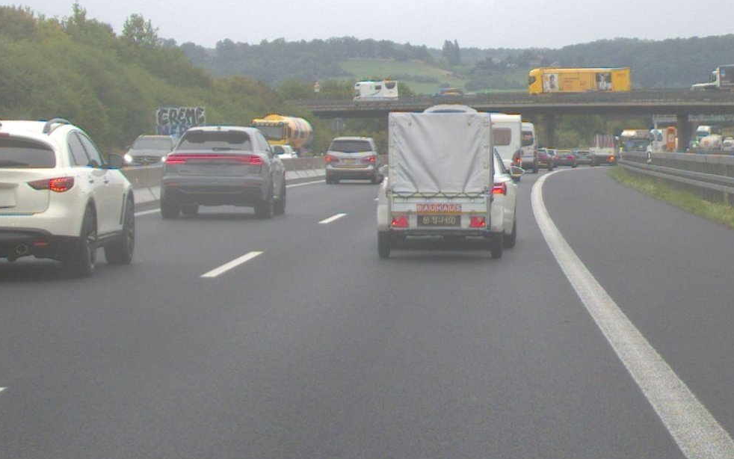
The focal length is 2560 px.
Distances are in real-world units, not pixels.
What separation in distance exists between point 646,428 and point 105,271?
13164 mm

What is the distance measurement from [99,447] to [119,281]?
13.5 metres

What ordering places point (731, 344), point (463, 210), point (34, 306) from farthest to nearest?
point (463, 210), point (34, 306), point (731, 344)

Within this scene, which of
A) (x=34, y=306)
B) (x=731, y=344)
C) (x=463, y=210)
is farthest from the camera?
(x=463, y=210)

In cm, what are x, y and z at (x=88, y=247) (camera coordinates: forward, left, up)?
(2567, 277, -17)

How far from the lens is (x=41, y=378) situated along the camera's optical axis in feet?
51.4

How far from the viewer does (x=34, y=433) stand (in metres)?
12.8

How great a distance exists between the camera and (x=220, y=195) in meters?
46.1

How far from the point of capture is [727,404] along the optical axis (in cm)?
1470

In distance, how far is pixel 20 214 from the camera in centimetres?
2548

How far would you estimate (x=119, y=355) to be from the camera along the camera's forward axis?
1772 centimetres

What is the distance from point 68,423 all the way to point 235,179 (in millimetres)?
32548

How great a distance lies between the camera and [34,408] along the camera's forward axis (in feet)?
47.5

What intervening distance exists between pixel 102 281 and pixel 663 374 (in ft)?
34.5

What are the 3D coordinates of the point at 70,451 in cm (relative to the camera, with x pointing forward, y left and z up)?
(1234, 142, -105)

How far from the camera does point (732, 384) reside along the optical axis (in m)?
15.9

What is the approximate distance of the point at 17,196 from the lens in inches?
997

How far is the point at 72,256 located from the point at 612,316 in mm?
6521

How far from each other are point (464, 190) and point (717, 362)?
13.2m

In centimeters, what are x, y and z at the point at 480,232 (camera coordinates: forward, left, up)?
(3133, -139, -4)

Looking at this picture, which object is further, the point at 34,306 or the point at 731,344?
the point at 34,306

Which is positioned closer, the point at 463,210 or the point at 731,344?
the point at 731,344
